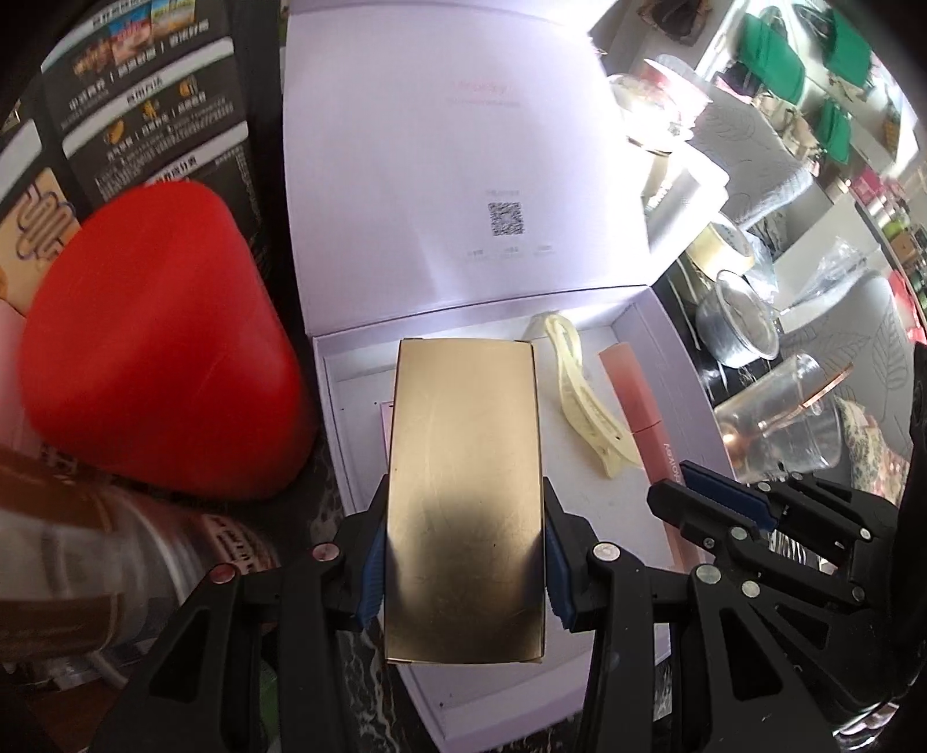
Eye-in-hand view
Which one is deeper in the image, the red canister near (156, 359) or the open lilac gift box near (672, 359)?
The open lilac gift box, it's more distant.
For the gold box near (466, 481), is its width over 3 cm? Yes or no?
yes
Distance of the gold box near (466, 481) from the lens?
The gold box near (466, 481) sits about 10 cm away.
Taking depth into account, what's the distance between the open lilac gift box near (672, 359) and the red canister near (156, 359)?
27 cm or so.
